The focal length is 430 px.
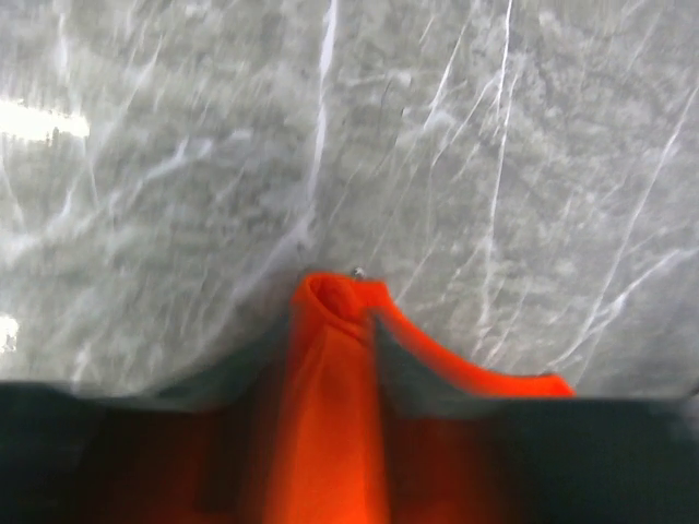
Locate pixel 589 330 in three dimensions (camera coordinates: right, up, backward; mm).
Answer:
(175, -47, -307)

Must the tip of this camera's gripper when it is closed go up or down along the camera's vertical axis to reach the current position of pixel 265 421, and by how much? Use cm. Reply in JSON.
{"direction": "down", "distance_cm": 2.3}

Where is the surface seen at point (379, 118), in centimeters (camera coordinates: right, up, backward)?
(1.4, 6.6, -19.1)

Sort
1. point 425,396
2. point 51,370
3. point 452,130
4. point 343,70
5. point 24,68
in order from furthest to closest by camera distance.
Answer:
point 452,130
point 343,70
point 51,370
point 24,68
point 425,396

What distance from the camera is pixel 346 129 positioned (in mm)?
185

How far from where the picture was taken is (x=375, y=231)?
203 millimetres

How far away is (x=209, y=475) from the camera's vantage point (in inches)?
2.66

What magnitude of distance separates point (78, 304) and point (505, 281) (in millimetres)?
215

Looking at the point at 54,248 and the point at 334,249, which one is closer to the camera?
the point at 54,248

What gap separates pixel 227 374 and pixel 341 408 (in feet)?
0.329

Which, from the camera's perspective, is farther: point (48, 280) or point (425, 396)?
point (48, 280)

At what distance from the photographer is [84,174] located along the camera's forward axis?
14.3 centimetres

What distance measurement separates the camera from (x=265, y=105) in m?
0.167

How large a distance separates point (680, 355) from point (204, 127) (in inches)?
17.59

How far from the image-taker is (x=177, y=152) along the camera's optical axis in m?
0.155

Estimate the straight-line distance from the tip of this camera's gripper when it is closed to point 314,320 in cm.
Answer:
2.7

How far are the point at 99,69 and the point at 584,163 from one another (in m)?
0.261

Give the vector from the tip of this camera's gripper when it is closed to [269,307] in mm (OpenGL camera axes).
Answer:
(-28, -1, -36)

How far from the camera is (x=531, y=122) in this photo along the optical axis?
0.235m

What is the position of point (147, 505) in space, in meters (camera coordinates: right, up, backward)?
(-0.026, -0.031, -0.055)

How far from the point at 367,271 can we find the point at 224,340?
2.85 inches

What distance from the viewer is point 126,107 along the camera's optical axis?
145mm

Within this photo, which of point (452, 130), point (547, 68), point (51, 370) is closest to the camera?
point (51, 370)

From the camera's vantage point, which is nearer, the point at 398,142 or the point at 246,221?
the point at 246,221

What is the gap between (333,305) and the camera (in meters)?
0.182

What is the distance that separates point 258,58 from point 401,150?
7.5 centimetres

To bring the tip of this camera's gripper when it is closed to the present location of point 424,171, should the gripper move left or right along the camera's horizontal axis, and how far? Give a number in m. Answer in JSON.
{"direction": "right", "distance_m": 0.043}
